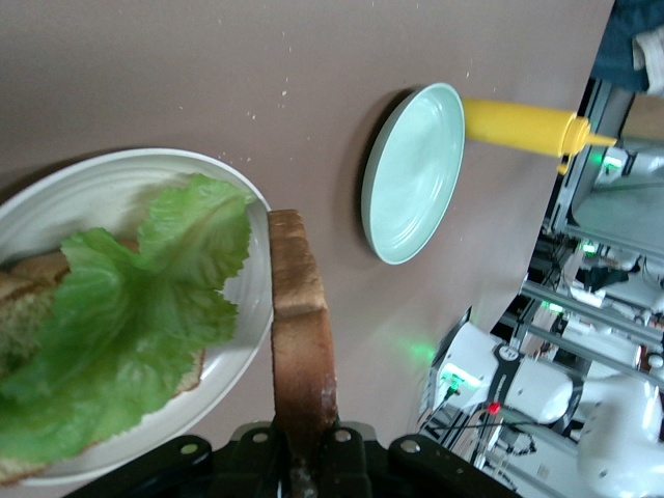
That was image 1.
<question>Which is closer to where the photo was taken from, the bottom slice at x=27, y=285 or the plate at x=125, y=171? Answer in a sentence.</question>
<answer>Of the plate at x=125, y=171 and the bottom slice at x=27, y=285, the one nearer the lens is the bottom slice.</answer>
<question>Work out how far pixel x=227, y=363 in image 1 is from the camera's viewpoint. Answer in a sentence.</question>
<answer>The estimated depth of pixel x=227, y=363 in image 1 from the camera is 31.8 cm.</answer>
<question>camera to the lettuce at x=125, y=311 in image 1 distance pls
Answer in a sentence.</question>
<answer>The camera sees the lettuce at x=125, y=311 in image 1 at a depth of 20.1 cm.</answer>
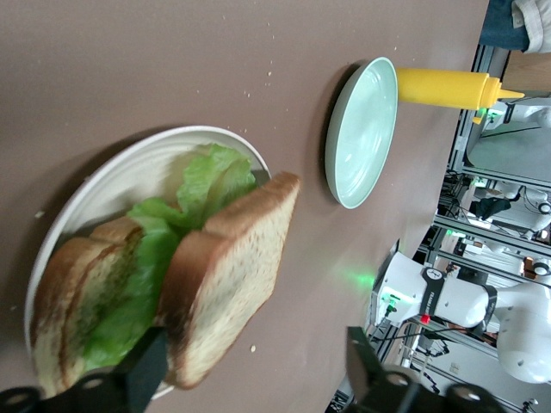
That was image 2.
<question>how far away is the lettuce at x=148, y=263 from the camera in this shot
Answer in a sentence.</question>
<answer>The photo places the lettuce at x=148, y=263 at a depth of 18.0 cm.</answer>
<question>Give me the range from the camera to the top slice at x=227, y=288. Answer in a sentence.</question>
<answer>The top slice at x=227, y=288 appears at a camera distance of 19.7 cm.</answer>
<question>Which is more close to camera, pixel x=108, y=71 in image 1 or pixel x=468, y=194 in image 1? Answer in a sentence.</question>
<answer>Between pixel x=108, y=71 in image 1 and pixel x=468, y=194 in image 1, the lens is nearest to pixel x=108, y=71 in image 1.</answer>
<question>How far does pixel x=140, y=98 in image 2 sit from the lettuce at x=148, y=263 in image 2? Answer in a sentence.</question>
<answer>The distance from the lettuce at x=148, y=263 in image 2 to pixel x=140, y=98 in image 2 is 9.9 cm.</answer>
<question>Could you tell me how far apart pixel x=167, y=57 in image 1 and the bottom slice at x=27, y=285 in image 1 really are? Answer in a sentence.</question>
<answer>The bottom slice at x=27, y=285 in image 1 lies at a distance from pixel x=167, y=57 in image 1 of about 13.6 cm.</answer>
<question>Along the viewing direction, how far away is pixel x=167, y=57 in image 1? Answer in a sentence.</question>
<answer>The range from the camera to pixel x=167, y=57 in image 1 is 21.8 cm.</answer>
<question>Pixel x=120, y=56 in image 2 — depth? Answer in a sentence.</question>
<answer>Pixel x=120, y=56 in image 2 has a depth from the camera of 18.3 cm.</answer>
